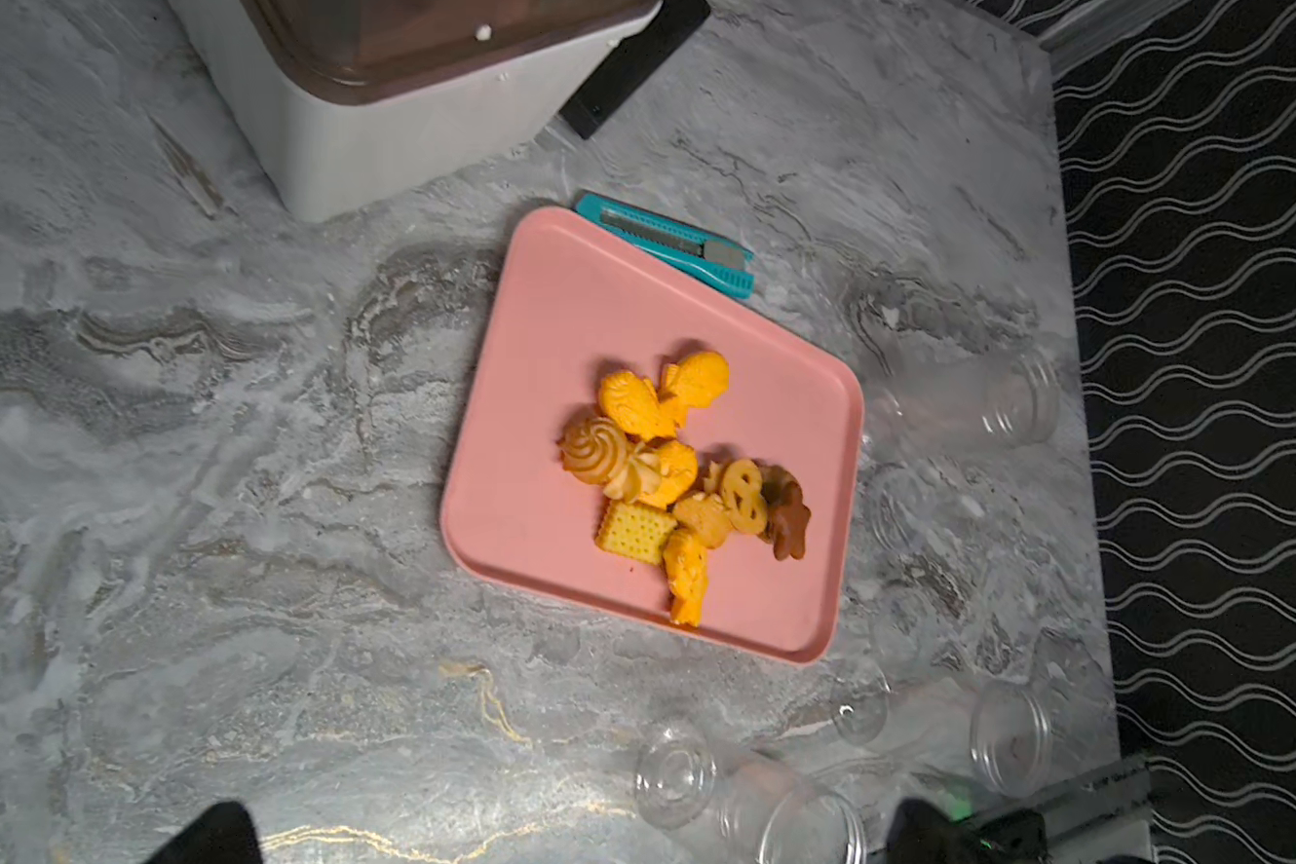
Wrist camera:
1. Can I get the width of the pink tray?
[A] 46 cm [B] 11 cm [C] 97 cm [D] 22 cm
[D] 22 cm
2. Tell me the distance from the viewpoint to the teal utility knife.
[A] 46 cm [B] 27 cm [C] 78 cm
[A] 46 cm
3. Camera distance of the pink tray?
[A] 21 cm [B] 42 cm [C] 10 cm [D] 5 cm
[B] 42 cm
